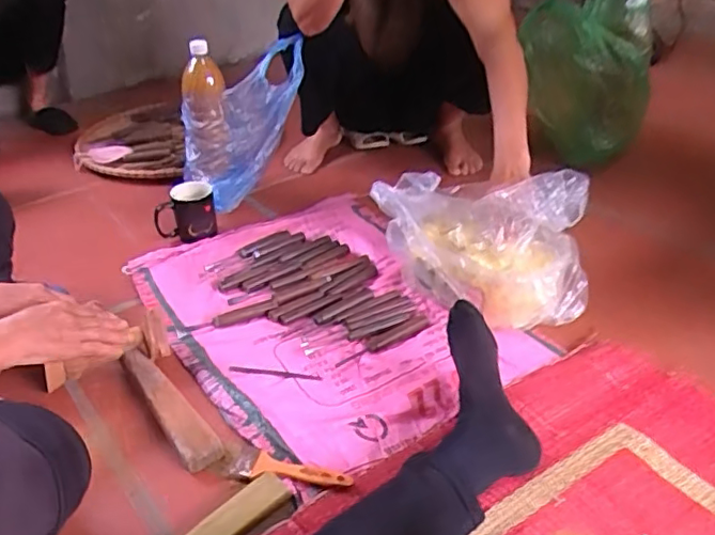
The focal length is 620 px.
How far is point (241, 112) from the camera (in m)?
1.151
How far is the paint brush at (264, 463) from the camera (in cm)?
74.9
